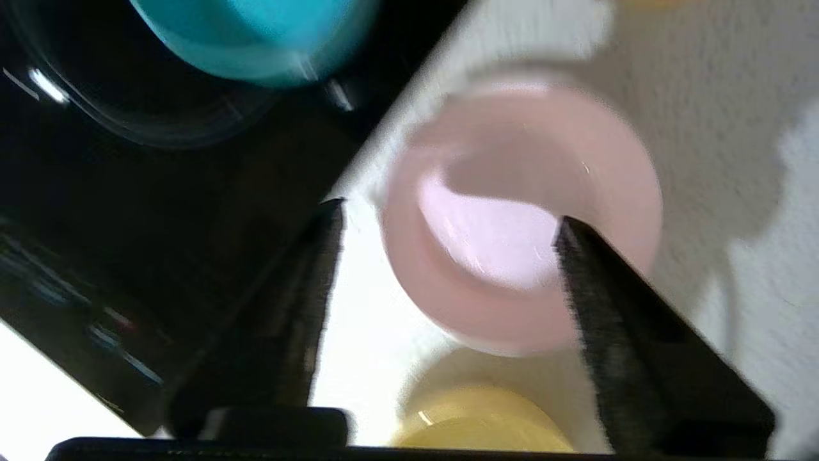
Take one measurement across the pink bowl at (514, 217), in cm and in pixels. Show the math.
Real span ≈ 13.2 cm
Edges: (420, 309), (619, 116)
Apparent span = √((619 − 420)² + (309 − 116)²) = 277 px
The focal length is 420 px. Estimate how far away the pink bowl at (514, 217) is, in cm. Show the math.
Depth = focal length × real span ÷ apparent span = 420 × 13.2 ÷ 277 = 20.0 cm
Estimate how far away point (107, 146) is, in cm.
24.6
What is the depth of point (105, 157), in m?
0.247
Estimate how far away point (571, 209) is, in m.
0.207
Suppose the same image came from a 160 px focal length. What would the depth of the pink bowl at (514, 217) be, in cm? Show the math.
Depth = focal length × real span ÷ apparent span = 160 × 13.2 ÷ 277 = 7.6 cm
